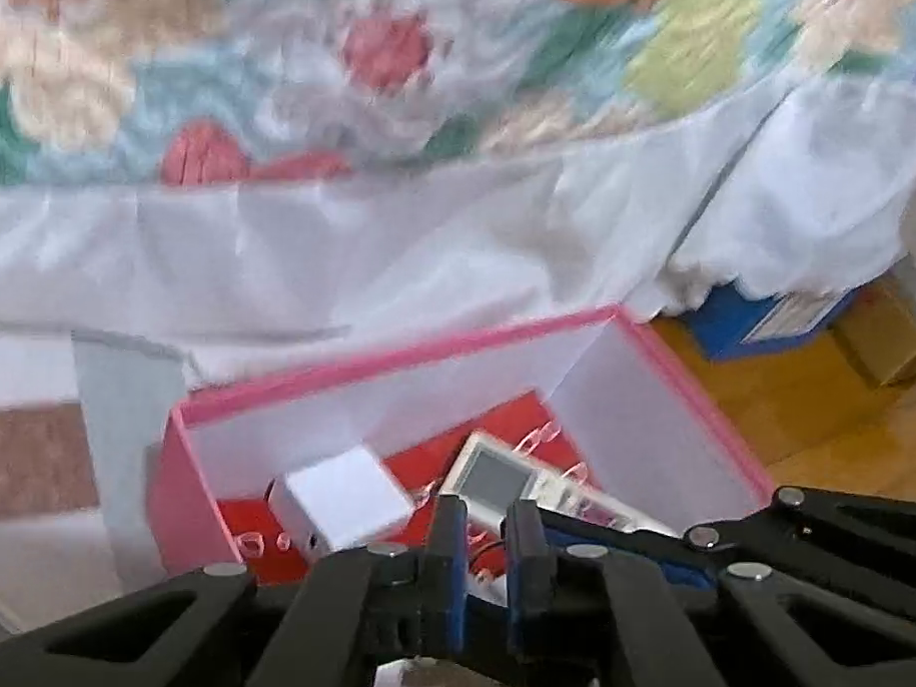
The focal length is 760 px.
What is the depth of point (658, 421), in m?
0.447
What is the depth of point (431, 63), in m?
0.332
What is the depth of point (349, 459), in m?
0.380
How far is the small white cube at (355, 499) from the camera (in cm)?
38.9
